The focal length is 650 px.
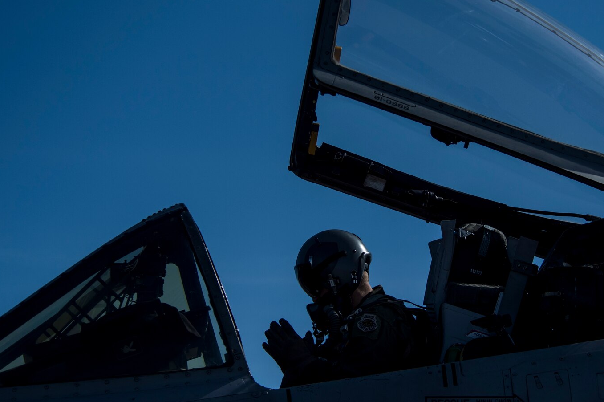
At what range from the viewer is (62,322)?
11.1 feet

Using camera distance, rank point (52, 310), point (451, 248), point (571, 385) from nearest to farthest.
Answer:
point (571, 385) → point (52, 310) → point (451, 248)

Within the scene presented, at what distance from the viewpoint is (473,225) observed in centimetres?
423

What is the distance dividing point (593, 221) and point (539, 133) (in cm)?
72

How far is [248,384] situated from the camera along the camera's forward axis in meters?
3.10

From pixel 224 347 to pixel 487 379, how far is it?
126cm

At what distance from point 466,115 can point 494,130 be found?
6.7 inches

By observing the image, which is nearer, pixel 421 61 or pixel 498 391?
pixel 498 391

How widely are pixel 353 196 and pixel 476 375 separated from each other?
86.1 inches

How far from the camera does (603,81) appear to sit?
3.94m

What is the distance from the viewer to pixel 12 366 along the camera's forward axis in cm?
324

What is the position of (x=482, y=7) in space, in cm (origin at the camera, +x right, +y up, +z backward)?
(113, 122, -397)

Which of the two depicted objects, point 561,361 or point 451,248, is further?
point 451,248

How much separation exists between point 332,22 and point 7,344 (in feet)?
7.77

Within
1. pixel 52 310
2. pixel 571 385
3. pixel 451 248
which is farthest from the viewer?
pixel 451 248

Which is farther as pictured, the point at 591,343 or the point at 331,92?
the point at 331,92

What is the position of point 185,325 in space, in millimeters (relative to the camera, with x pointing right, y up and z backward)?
(-578, -621, -3344)

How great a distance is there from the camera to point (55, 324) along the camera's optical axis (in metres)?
3.39

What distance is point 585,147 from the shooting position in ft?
11.6

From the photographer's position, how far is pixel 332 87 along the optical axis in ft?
11.6

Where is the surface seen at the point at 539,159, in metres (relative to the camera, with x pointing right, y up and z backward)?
(1.29, 0.22, -3.43)

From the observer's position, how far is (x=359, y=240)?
15.6 ft

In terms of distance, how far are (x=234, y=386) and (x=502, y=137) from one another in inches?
74.5
